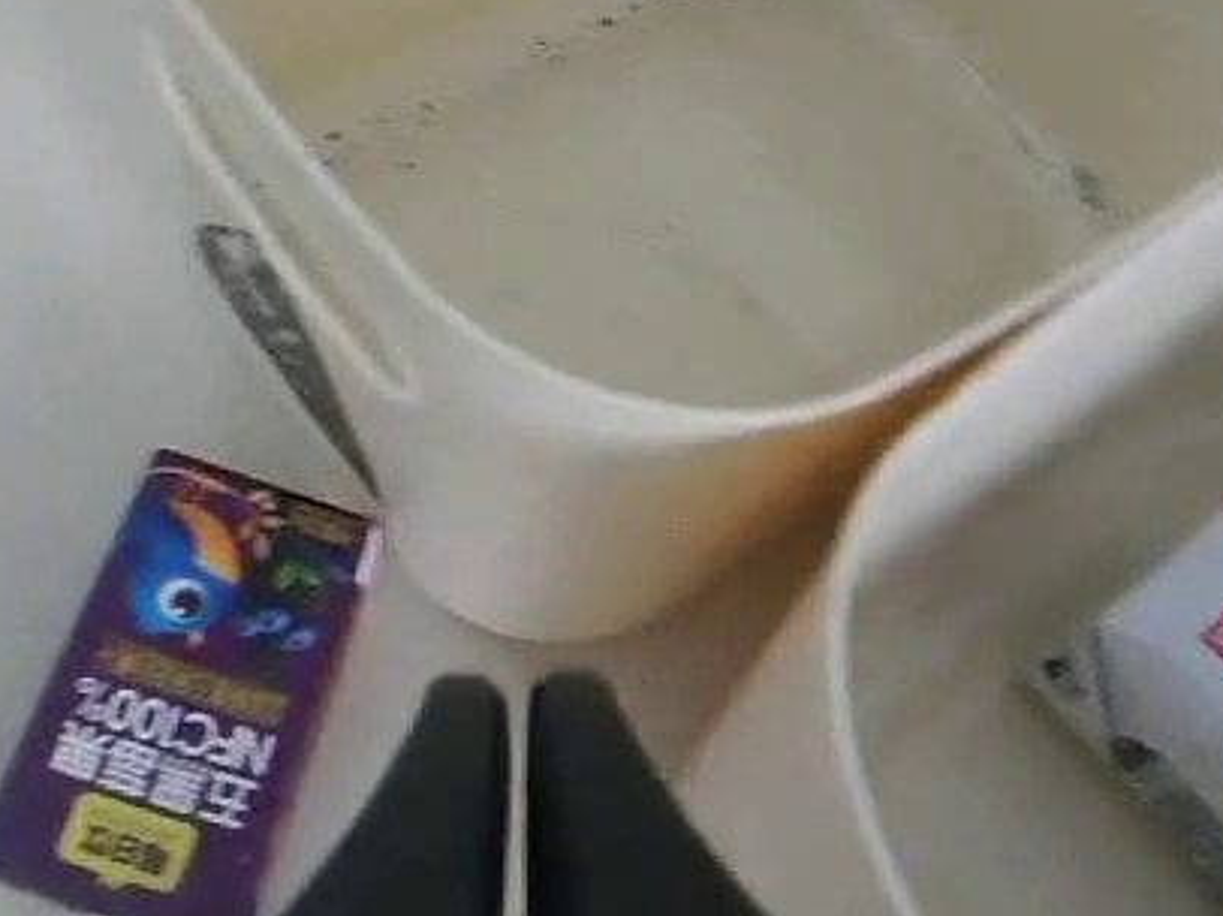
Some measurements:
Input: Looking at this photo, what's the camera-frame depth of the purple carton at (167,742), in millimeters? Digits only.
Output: 278
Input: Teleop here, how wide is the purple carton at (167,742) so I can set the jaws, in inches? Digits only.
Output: 2.0
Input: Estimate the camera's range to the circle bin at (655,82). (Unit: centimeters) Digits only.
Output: 40.7
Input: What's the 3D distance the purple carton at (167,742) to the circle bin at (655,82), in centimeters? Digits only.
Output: 22.1
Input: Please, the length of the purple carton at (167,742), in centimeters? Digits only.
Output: 8.5
